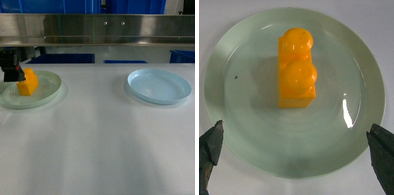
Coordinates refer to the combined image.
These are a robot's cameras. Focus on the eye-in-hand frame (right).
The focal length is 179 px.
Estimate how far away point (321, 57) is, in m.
0.212
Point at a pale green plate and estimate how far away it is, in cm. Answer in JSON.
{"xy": [244, 36], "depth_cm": 21.2}
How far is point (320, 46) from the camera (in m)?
0.215
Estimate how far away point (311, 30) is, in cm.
22.0
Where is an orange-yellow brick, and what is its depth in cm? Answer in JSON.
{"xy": [297, 74], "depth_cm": 14.2}
